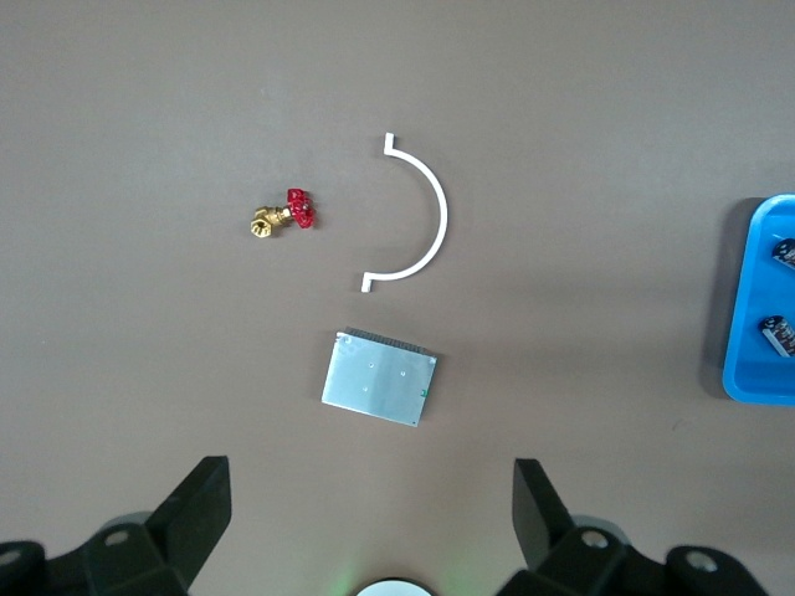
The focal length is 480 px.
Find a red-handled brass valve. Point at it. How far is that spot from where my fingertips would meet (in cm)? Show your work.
Where the fingertips would meet: at (371, 485), depth ≈ 16.4 cm
Red-handled brass valve: at (268, 217), depth ≈ 59.6 cm
Forward = object depth − fingertip depth = 59.6 − 16.4 = 43.2 cm
Right of the fingertips ≈ -15.4 cm
Down from the fingertips ≈ -16.8 cm
Distance = √(forward² + right² + down²) = √(43.2² + (-15.4)² + (-16.8)²) = 48.8 cm
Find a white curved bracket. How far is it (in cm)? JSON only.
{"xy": [390, 149], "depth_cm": 58.7}
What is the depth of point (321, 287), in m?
0.637
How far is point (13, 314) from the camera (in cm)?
66.0
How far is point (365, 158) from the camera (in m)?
0.605
